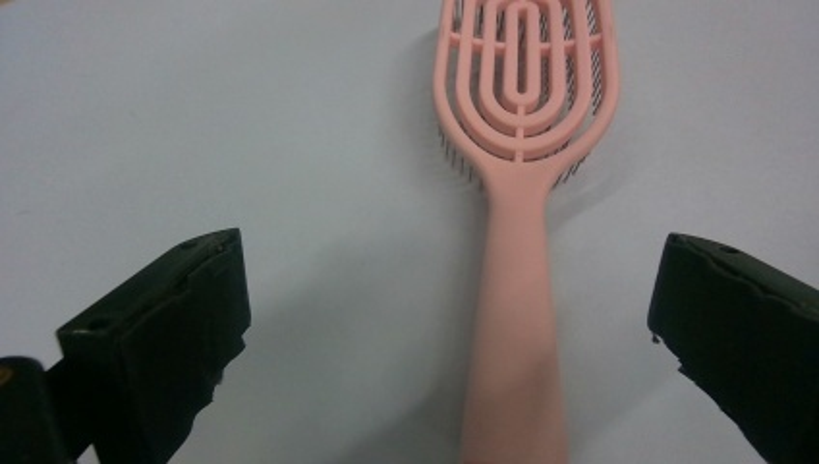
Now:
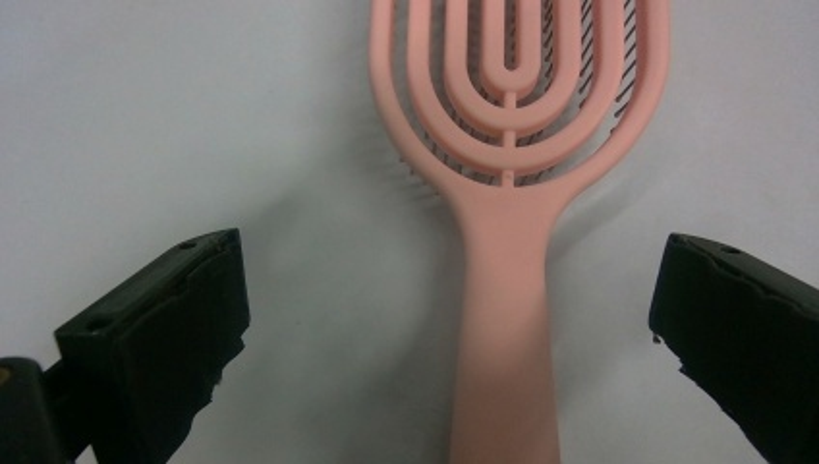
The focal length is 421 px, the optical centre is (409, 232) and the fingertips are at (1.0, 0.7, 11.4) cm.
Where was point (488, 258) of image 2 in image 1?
[504, 205]
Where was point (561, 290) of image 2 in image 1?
[561, 269]
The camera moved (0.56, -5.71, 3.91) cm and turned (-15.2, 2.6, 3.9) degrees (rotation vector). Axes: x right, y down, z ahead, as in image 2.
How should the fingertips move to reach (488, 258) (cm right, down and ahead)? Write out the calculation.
Same point in image 1: (504, 205)
Lens distortion: small
Without the rotation = (504, 205) rotated by (15.2, -2.6, -3.9) degrees = (483, 83)
Parallax in y = 83 - 258 = -175 px
Pixels from centre = 83 - 232 = -149 px
Depth = (focal length · move down - pixels from centre · move ahead) / parallax = (421 · (-5.71) - (-149) · 3.91) / (-175) = (-2403.91 - (-582.59)) / (-175) = -1821.32 / (-175) = 10.4 cm
Right of the camera = (x - centre x) · depth / focal length = (488 - 409) · 10.4 / 421 = 2.0 cm
Down from the camera = (y - centre y) · depth / focal length = (258 - 232) · 10.4 / 421 = 0.6 cm
Offset = (right, down, depth) - fingertips = (2.0, 0.6, 10.4) - (1.0, 0.7, 11.4) = (1.0, -0.1, -1.0) cm
Between the fingers? yes
